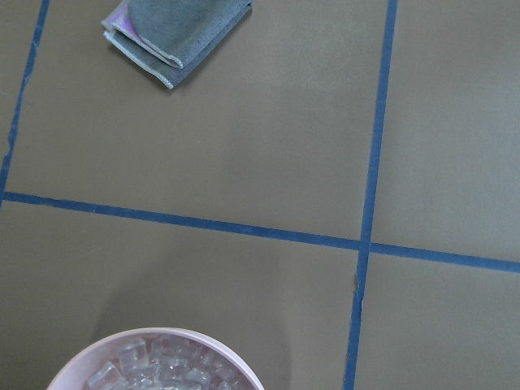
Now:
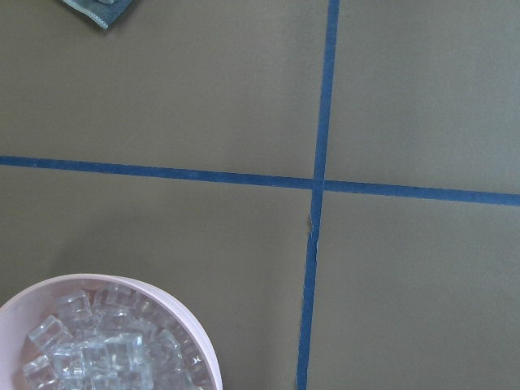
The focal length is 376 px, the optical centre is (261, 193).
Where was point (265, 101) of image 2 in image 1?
[317, 165]
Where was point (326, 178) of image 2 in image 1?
[372, 240]
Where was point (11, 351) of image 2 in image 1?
out of view
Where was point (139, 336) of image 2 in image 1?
[198, 388]
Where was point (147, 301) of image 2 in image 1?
[208, 353]
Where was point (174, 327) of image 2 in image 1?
[234, 381]
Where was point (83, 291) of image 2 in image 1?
[142, 339]
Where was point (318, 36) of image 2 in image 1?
[368, 110]
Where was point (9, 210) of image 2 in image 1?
[64, 253]
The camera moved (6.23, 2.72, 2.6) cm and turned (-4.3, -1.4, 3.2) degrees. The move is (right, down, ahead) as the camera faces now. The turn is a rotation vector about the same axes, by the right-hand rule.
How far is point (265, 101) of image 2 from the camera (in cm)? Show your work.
Same point in image 1: (317, 165)
Lens distortion: small
Without the rotation = (317, 165) rotated by (4.3, 1.4, -3.2) degrees = (324, 133)
Disparity in x = 324 - 265 = 59 px
Pixels from centre = 324 - 261 = 63 px
Depth = (focal length * move right - pixels from centre * move ahead) / disparity = (376 * 6.23 - 63 * 2.6) / 59 = (2342.48 - 163.8) / 59 = 2178.68 / 59 = 36.9 cm
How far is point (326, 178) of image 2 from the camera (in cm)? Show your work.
Same point in image 1: (372, 240)
Lens distortion: small
Without the rotation = (372, 240) rotated by (4.3, 1.4, -3.2) degrees = (383, 205)
Disparity in x = 383 - 326 = 57 px
Pixels from centre = 383 - 261 = 122 px
Depth = (focal length * move right - pixels from centre * move ahead) / disparity = (376 * 6.23 - 122 * 2.6) / 57 = (2342.48 - 317.2) / 57 = 2025.28 / 57 = 35.5 cm
